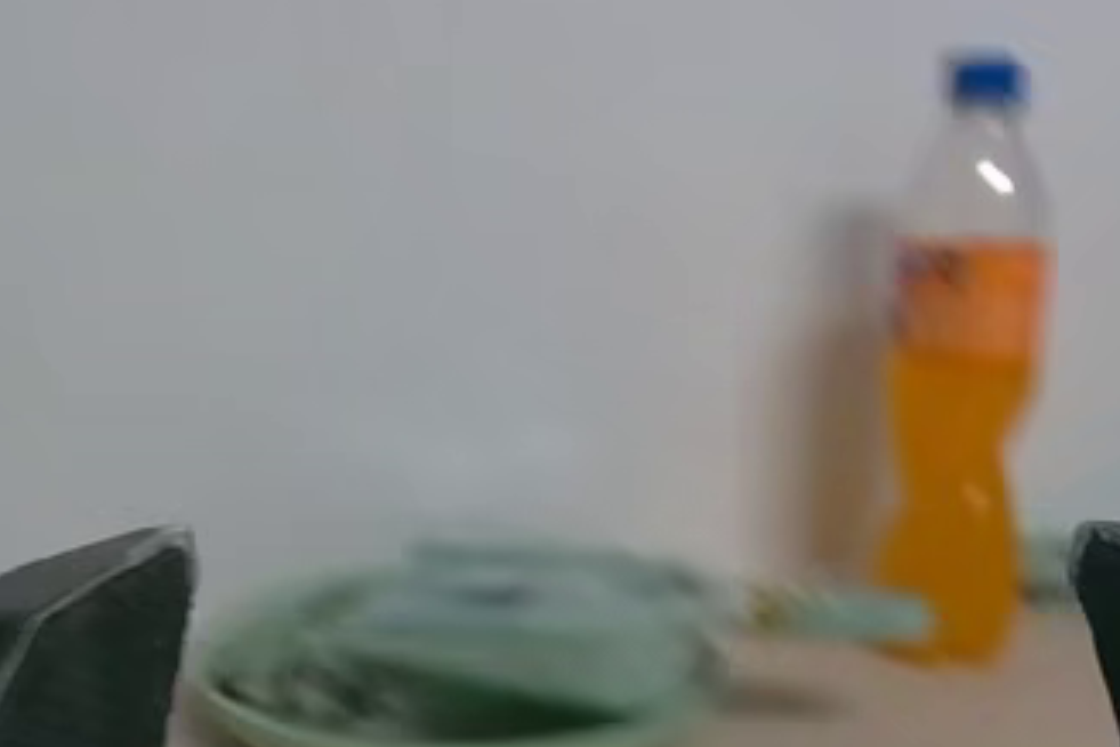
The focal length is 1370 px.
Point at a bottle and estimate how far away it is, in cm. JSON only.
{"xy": [964, 354], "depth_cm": 55.7}
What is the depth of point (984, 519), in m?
0.57
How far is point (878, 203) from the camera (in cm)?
62.5
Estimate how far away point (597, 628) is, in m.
0.46
